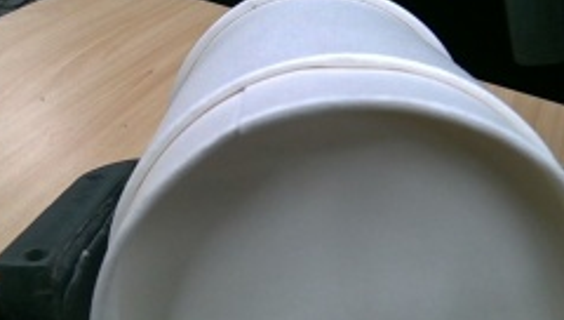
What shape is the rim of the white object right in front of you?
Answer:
Round
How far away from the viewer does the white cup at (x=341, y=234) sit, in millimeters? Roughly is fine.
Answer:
65 millimetres.
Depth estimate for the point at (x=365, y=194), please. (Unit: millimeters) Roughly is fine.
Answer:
64 millimetres.
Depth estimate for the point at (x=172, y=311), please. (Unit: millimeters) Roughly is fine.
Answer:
68 millimetres.
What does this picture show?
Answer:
It shows a close-up of white, cup-like containers that seem to be nested together, lying over a light wooden surface.
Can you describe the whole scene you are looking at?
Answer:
White items with rounded rims, which look like stacked paper cups, fill much of my view, with the open end facing me. Behind them is a light brown surface with wood grain, and the area at the top right is dark. A dark piece that is probably part of my gripper shows at the lower left.
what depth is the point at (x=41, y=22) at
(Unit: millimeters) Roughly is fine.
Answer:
476 millimetres.
